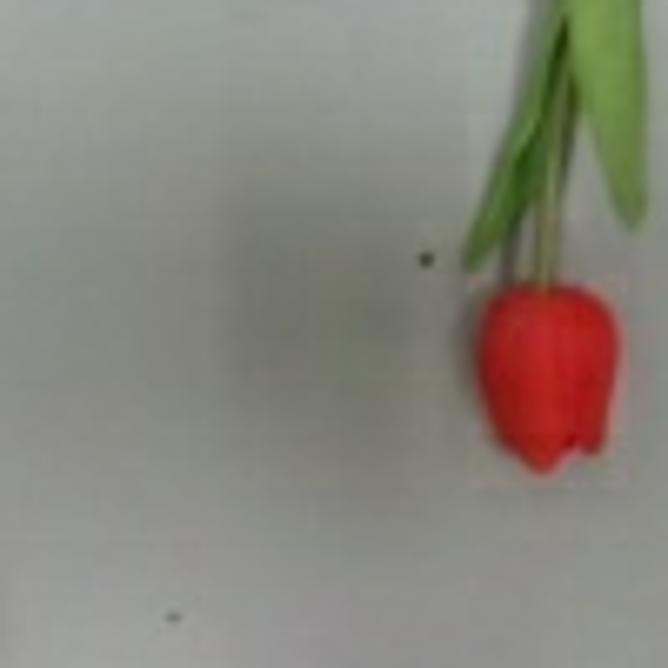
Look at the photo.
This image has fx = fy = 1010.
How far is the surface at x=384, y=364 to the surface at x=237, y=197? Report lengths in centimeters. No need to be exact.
6cm.
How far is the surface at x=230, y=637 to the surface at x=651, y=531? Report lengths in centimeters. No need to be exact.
12cm.
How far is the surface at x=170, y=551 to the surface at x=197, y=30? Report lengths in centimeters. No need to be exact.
14cm.
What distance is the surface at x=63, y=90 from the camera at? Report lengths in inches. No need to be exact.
10in.
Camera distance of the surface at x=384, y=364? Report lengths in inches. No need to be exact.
10in.
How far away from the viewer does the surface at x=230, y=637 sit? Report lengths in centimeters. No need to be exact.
28cm.
